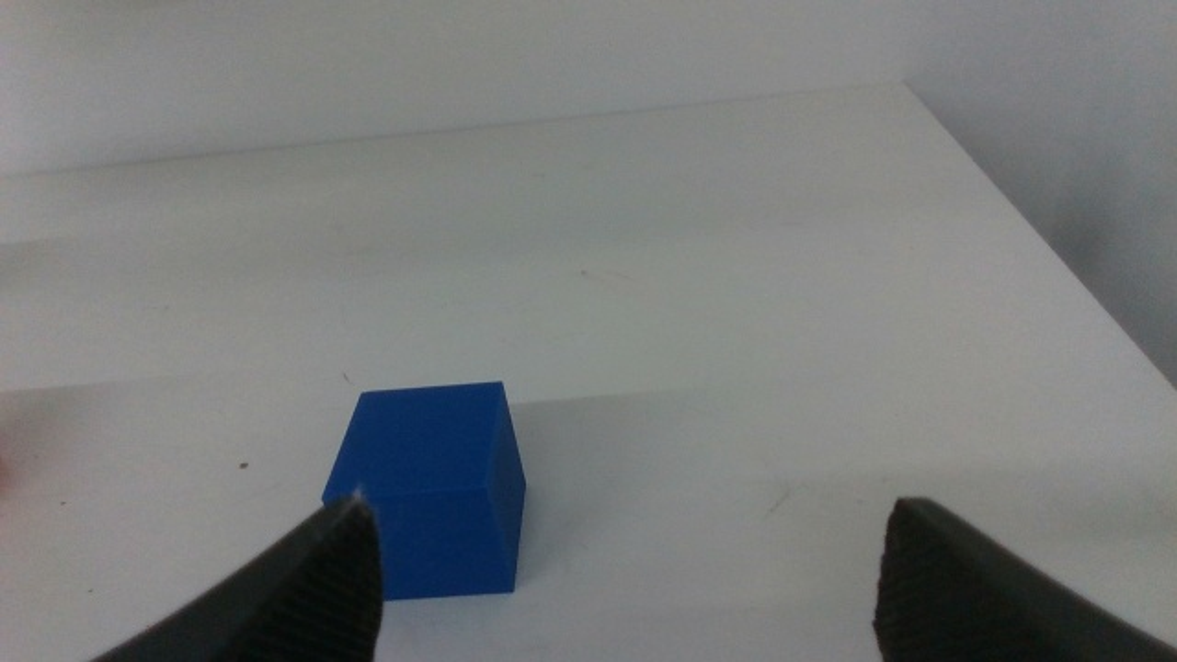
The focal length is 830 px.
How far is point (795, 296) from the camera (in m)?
0.399
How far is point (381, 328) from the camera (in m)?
0.422
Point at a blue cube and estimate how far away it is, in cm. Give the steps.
Position in the image: (427, 460)
Endpoints: (418, 389), (431, 596)
Size in the image = sqrt((431 - 418)**2 + (596 - 389)**2) = 207 px
Actual size ~ 6.9 cm
Distance from the camera = focal length * actual size / size in the image = 830 * 6.9 / 207 = 27.7 cm
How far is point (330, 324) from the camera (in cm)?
43.0
